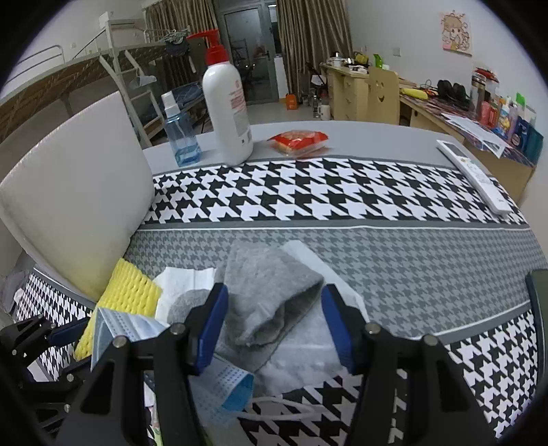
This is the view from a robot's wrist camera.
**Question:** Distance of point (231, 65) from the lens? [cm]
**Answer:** 19.9 centimetres

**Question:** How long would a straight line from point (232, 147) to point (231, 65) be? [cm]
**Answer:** 11.6 centimetres

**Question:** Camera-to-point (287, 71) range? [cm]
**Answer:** 269.9 centimetres

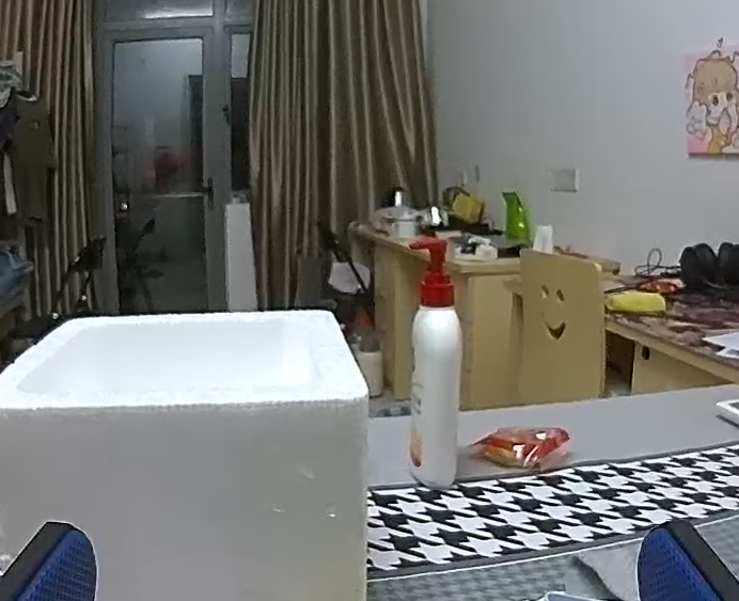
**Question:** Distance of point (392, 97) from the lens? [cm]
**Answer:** 396.3 centimetres

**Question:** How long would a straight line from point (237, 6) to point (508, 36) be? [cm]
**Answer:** 187.8 centimetres

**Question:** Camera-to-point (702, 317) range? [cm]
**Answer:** 120.0 centimetres

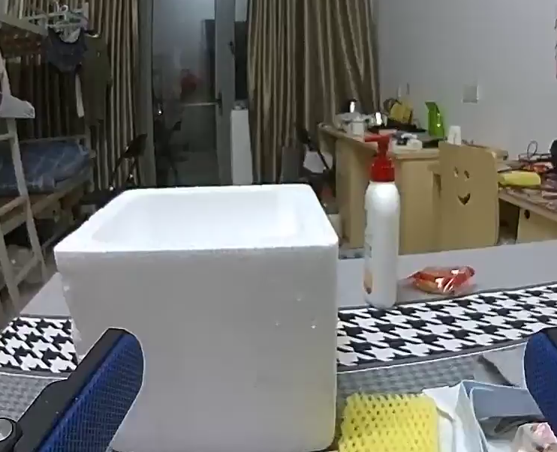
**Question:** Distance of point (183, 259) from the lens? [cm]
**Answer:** 25.9 centimetres

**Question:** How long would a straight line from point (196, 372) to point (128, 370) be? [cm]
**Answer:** 18.4 centimetres

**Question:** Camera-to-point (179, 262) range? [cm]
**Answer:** 25.9 centimetres

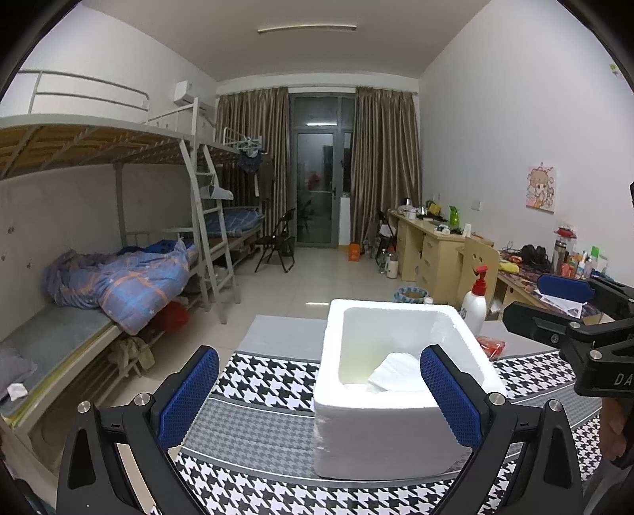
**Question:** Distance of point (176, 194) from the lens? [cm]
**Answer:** 270.7 centimetres

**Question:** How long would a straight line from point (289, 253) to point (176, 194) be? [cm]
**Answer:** 181.8 centimetres

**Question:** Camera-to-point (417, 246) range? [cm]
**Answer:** 256.3 centimetres

